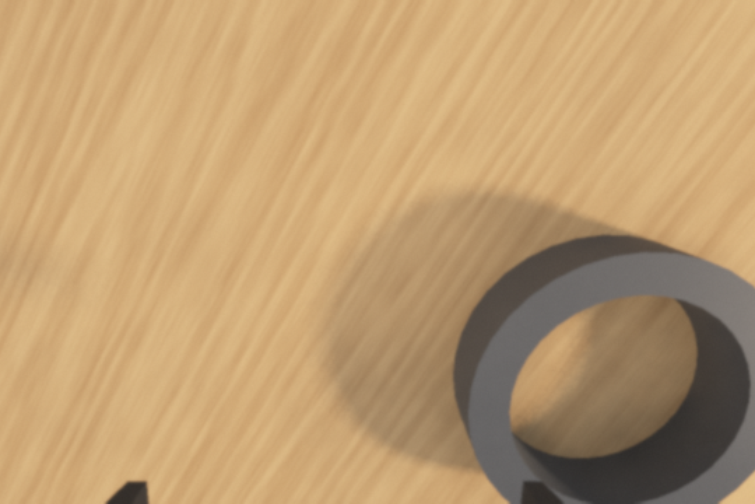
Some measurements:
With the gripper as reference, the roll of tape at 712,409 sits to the right.
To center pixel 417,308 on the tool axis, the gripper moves 3 centimetres right and 3 centimetres up.
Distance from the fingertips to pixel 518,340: 7 centimetres.
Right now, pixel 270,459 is 8 centimetres from the gripper tips.
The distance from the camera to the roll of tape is 17 centimetres.
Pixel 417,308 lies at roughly 17 centimetres from the camera.
